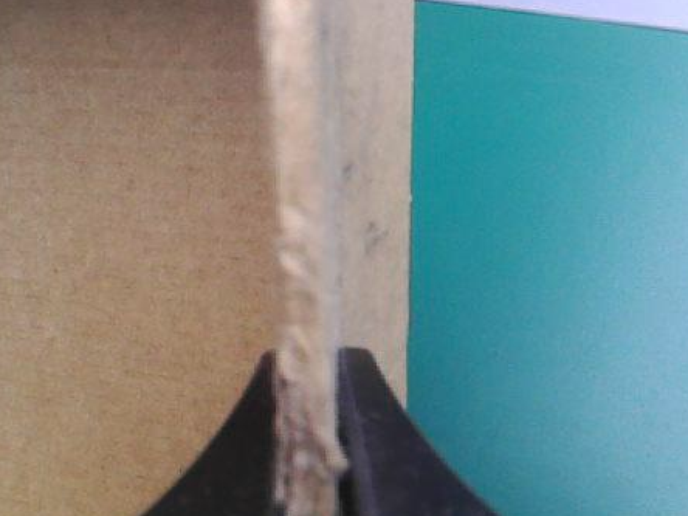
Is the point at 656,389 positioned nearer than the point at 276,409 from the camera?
No

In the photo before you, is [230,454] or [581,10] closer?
[230,454]

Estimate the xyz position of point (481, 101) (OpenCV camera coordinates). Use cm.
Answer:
(9.8, -11.2, 54.6)

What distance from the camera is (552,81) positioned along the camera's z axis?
53.1cm

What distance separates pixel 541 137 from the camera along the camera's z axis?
51.5cm

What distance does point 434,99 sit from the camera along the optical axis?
1.844 ft

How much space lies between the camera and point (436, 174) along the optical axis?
53.3 cm

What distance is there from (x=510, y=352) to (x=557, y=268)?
0.059m

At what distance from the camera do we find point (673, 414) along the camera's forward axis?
415 millimetres

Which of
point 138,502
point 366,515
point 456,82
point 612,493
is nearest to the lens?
point 366,515

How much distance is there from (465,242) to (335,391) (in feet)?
1.339

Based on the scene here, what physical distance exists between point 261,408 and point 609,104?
46.3 cm

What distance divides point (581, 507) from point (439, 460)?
14.02 inches

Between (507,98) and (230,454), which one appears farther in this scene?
(507,98)

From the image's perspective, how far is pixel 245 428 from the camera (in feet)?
0.306

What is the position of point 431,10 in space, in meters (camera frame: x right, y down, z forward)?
(0.070, -0.198, 0.603)

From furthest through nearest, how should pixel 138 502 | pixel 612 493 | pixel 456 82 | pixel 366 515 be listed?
pixel 456 82 → pixel 612 493 → pixel 138 502 → pixel 366 515

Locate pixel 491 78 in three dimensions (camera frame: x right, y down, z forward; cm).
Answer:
(10.7, -13.0, 55.1)

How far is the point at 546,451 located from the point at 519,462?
15 millimetres

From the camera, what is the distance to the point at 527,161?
1.677ft

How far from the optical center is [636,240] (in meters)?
0.461

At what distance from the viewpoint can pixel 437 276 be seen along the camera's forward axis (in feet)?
1.633

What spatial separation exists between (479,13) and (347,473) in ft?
1.797
